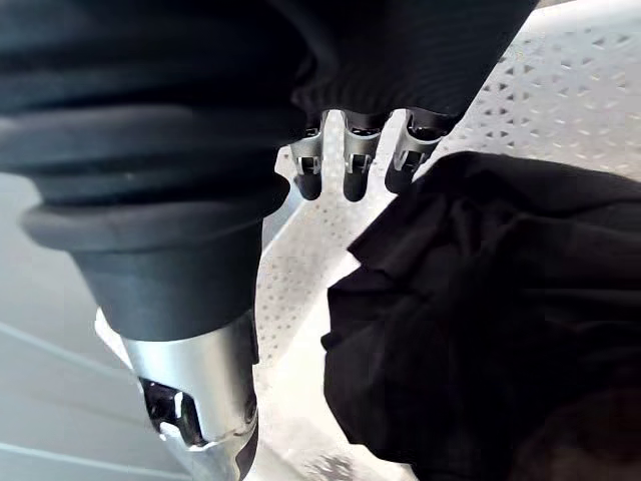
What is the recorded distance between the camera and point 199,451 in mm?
77

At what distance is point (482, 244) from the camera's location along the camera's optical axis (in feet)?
0.54

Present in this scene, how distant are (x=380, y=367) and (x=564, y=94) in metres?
0.17

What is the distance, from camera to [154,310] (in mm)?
62

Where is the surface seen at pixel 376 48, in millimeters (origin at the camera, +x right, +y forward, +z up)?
(13, 64, 43)

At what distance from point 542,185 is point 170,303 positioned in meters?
0.18

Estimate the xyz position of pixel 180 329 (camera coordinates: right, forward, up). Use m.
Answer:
(-0.028, 0.064, -0.016)

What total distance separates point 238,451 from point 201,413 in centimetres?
2.2

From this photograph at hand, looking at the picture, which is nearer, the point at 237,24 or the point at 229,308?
the point at 237,24

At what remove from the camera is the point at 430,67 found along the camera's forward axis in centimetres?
7.1

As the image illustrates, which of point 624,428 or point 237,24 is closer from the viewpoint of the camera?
point 237,24

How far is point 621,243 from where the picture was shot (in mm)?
131

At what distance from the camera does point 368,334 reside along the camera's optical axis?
0.18 m

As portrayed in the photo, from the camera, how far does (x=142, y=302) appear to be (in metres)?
0.06

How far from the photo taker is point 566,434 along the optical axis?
120mm

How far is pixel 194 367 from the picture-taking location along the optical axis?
0.07 metres

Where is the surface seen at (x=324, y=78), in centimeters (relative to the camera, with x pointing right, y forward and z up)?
(0.2, 6.7, 3.9)

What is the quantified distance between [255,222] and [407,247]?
0.15 metres

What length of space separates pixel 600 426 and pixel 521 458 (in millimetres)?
34

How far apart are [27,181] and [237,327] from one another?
272mm

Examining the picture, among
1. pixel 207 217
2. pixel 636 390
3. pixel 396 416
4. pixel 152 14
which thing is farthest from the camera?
pixel 396 416

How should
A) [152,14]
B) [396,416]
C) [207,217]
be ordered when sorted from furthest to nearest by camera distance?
[396,416]
[207,217]
[152,14]

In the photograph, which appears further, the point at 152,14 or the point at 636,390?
the point at 636,390
